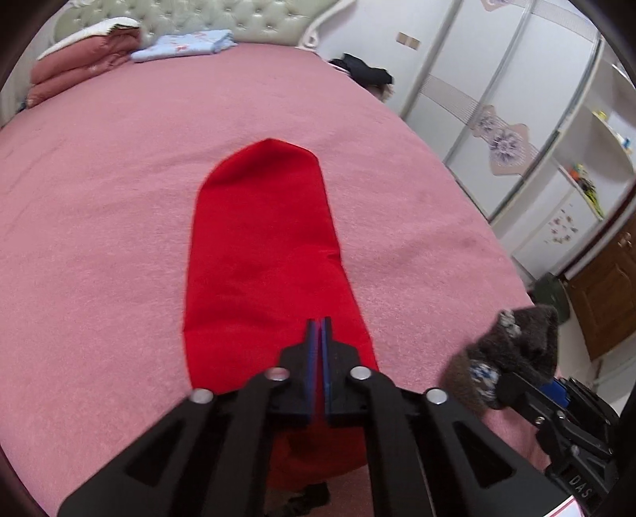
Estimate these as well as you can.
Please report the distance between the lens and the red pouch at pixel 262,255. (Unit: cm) ~13.0 centimetres
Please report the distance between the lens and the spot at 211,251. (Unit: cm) ~12.8 centimetres
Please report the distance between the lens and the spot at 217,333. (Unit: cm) ~10.6 centimetres
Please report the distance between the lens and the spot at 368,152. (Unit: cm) ~28.8 centimetres
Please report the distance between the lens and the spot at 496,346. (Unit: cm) ~10.8 centimetres
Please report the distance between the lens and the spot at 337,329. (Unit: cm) ~12.0 centimetres
